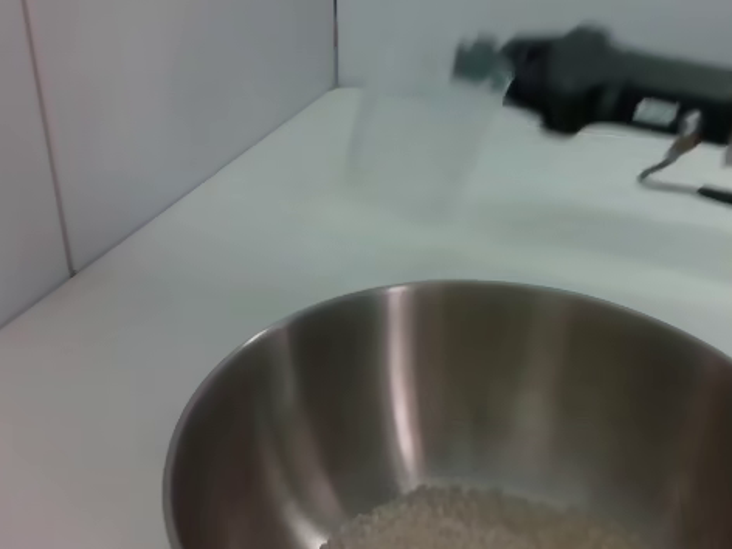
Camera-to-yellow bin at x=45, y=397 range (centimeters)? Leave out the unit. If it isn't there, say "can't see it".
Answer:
can't see it
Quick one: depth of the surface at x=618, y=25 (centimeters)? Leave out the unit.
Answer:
81.8
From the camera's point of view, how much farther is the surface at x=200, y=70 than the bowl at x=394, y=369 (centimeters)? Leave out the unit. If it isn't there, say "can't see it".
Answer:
26.4
